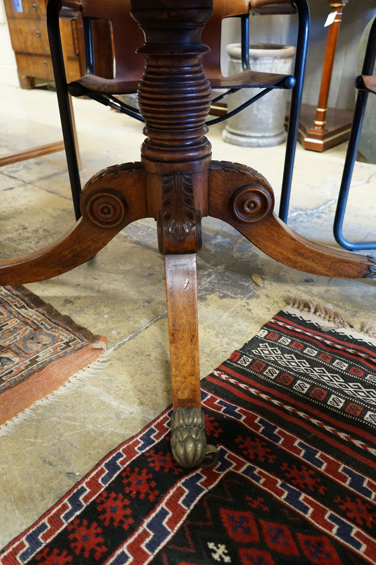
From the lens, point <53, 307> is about 1.410 metres away.
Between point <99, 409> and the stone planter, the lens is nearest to point <99, 409>.
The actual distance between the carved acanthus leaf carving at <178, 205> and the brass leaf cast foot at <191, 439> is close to 0.407 metres.
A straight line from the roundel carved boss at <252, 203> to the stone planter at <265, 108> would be 1.544 metres long.
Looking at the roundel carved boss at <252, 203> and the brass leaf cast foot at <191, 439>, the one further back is the roundel carved boss.
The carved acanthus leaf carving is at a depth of 1.150 metres.
